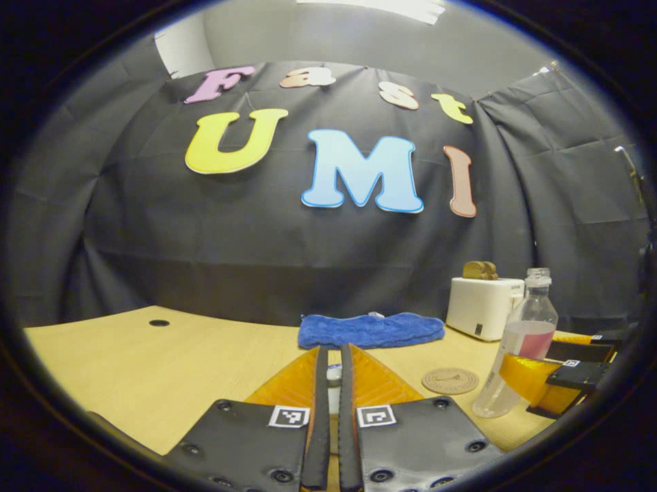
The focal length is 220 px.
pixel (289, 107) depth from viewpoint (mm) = 708
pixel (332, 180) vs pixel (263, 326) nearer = pixel (263, 326)
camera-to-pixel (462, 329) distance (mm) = 479
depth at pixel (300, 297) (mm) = 607
